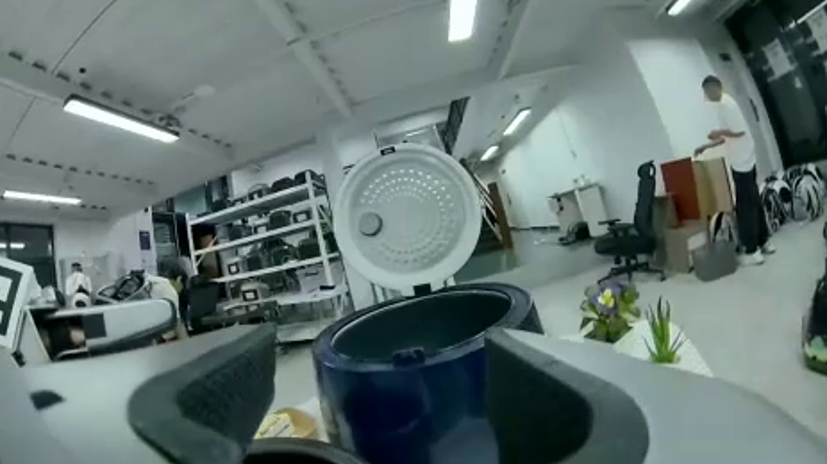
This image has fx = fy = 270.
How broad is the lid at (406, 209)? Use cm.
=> 26.1cm
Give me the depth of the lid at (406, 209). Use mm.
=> 483mm
